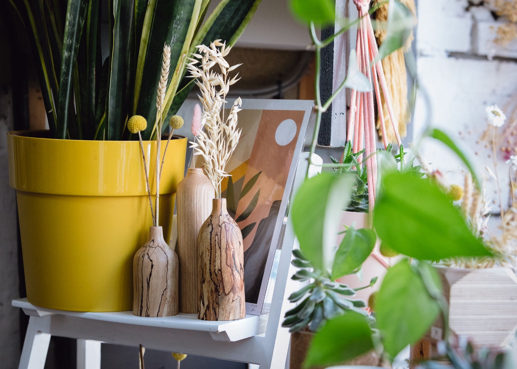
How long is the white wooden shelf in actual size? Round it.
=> approximately 32 centimeters
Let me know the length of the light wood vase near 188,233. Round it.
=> approximately 19 centimeters
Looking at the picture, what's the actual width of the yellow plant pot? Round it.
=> approximately 23 centimeters
